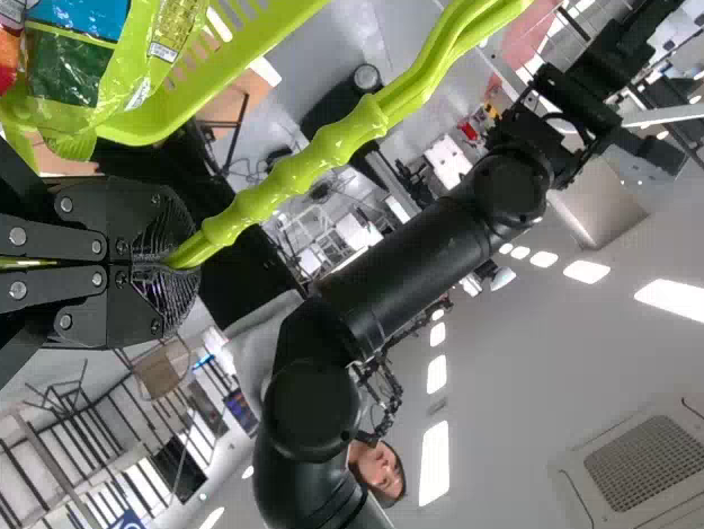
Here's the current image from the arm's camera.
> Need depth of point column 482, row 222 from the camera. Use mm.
408 millimetres
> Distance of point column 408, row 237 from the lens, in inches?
16 inches
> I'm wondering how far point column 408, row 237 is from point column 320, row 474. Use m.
0.22 metres
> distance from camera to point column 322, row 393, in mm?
358 millimetres
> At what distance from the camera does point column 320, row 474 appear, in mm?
372 millimetres
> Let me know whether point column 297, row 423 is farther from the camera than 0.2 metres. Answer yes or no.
Yes
